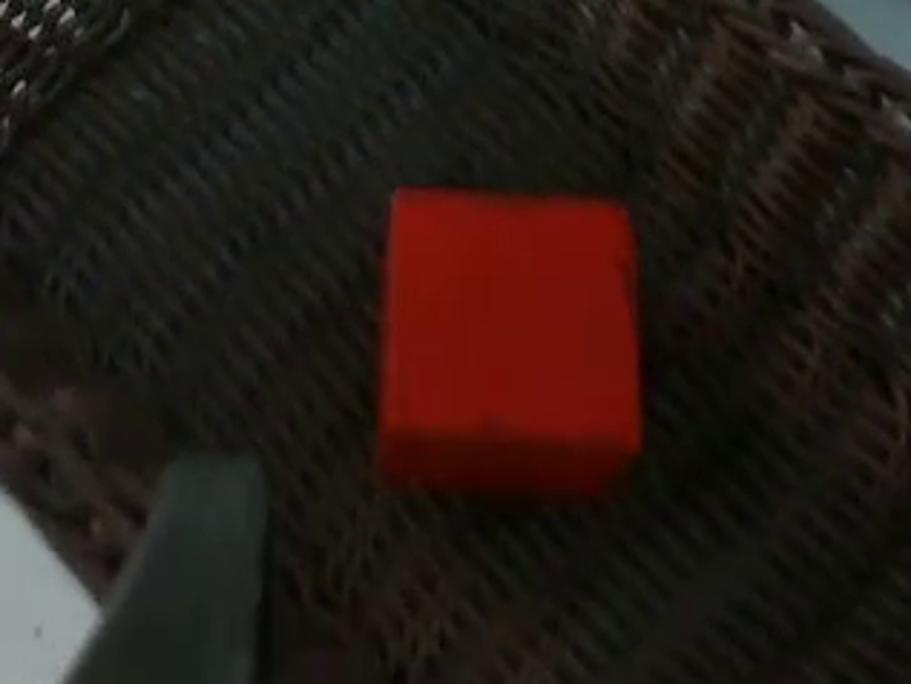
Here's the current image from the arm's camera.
camera range to the red cube - 33.8 centimetres
the red cube grasp width - 4.9 centimetres
